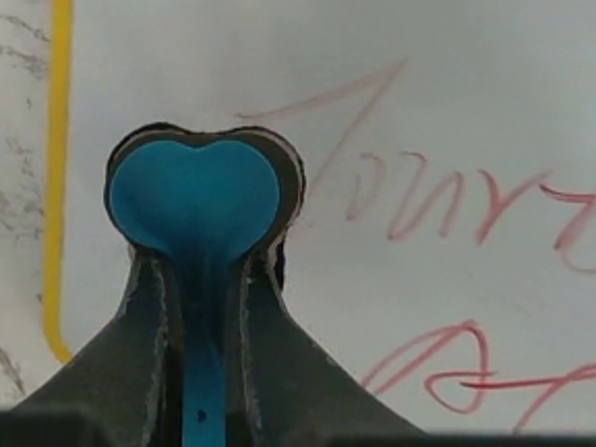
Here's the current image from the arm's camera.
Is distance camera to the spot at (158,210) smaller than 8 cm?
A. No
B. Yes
A
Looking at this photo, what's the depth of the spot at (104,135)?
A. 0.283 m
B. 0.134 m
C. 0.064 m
A
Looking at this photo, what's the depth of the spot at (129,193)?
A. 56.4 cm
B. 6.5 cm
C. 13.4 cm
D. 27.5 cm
C
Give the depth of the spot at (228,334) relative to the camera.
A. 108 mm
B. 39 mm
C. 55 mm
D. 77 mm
A
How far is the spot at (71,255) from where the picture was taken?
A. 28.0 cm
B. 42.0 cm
A
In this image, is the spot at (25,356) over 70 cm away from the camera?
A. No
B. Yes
A
